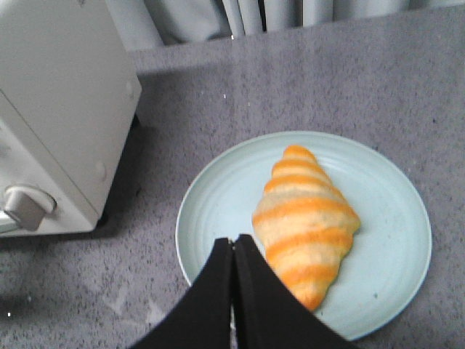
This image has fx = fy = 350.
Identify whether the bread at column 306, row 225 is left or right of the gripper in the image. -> right
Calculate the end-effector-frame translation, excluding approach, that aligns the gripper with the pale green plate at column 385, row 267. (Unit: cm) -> right: 12.0; down: 10.3
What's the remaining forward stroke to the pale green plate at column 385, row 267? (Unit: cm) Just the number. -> 13.8
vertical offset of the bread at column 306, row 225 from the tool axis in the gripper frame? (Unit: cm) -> down: 6.5
